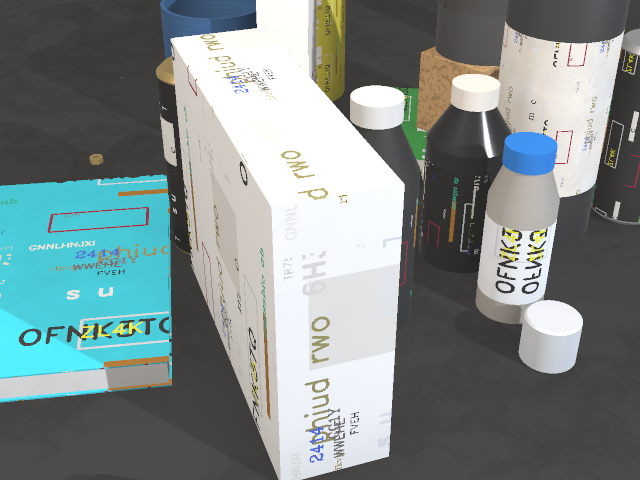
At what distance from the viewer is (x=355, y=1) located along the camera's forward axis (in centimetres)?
110.2

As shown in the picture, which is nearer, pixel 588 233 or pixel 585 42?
pixel 585 42

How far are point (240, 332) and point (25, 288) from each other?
0.541ft

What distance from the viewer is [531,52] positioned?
57.0 cm

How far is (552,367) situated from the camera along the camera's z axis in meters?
0.518

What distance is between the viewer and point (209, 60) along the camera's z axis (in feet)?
1.630

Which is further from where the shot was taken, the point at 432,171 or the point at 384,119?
the point at 432,171

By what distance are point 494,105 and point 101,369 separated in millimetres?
286

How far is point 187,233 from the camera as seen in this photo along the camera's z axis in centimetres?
61.2

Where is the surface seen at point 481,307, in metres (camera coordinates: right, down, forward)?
(0.103, 0.043, 0.570)

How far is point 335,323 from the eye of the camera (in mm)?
407

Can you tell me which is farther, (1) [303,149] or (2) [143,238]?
(2) [143,238]

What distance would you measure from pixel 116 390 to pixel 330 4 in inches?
16.48

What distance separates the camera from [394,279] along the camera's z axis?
40.5 centimetres

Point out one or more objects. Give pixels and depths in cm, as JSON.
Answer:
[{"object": "cylinder", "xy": [550, 336], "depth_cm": 50.7}, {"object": "bottle", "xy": [461, 174], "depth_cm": 56.9}]

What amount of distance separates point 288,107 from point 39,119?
44.4cm

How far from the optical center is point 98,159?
73.8 cm

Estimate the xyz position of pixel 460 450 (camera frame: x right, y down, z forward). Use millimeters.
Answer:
(74, 110, 471)
